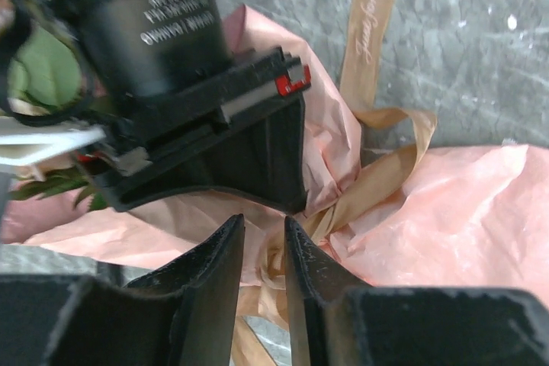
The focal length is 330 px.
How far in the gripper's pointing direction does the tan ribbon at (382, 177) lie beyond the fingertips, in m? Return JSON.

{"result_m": 0.032}

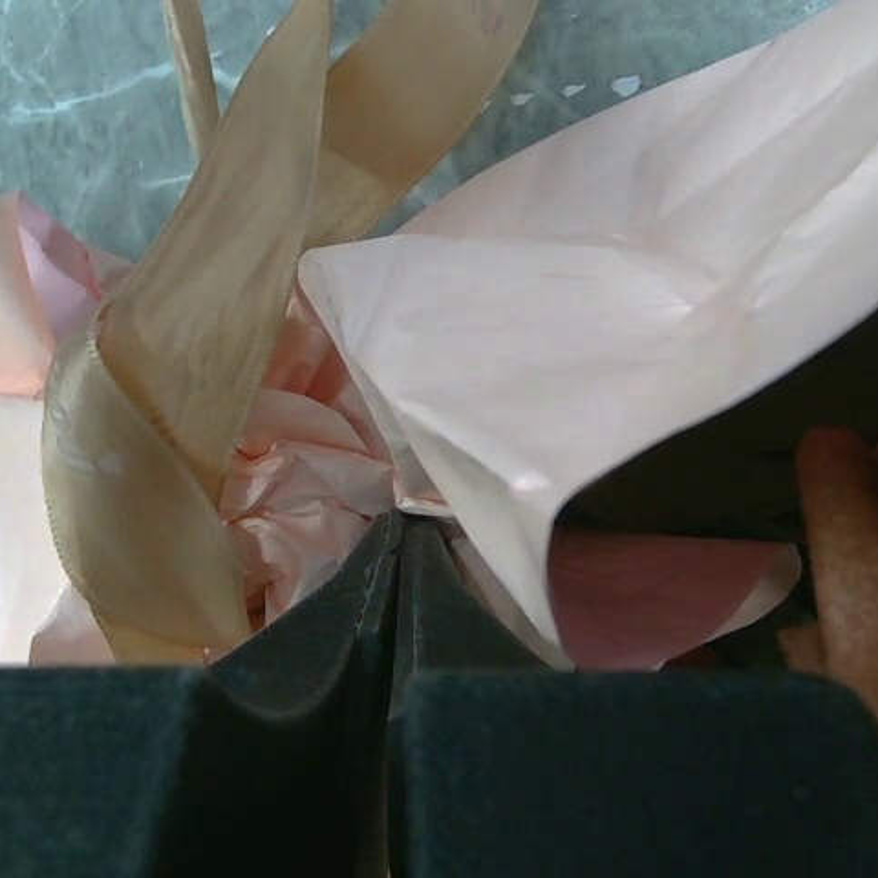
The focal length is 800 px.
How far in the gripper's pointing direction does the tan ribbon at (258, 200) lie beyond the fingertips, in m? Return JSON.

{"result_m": 0.021}

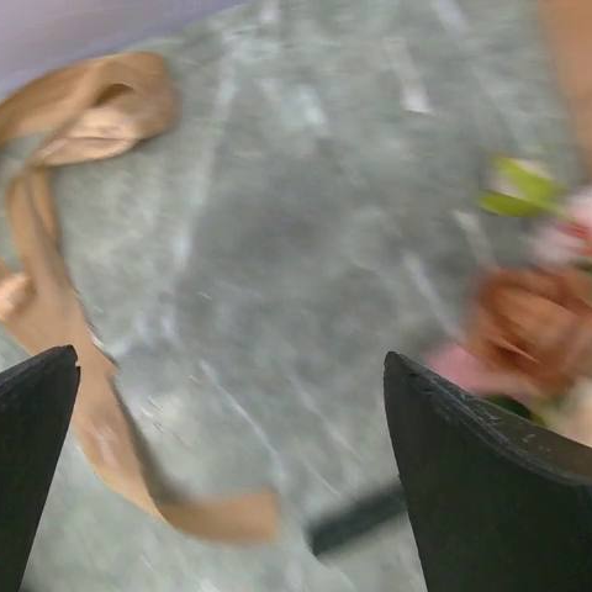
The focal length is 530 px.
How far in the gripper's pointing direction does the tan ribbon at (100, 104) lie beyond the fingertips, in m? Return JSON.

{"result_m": 0.174}

